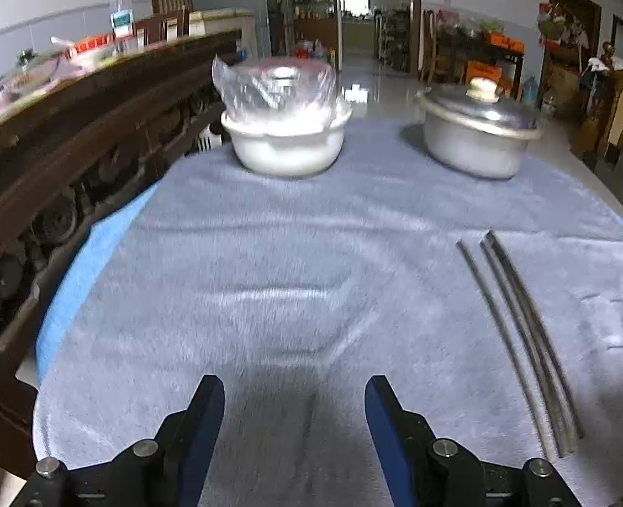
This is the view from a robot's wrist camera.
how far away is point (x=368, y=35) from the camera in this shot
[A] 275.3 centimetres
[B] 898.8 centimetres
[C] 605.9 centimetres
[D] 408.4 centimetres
D
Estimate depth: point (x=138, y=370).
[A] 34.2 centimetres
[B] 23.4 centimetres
B
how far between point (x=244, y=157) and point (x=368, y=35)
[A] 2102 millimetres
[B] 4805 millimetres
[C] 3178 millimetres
B
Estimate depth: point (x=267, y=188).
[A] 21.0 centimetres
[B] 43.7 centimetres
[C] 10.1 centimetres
B
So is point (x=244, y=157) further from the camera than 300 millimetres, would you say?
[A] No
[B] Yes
B
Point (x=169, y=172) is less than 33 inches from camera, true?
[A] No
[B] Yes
B
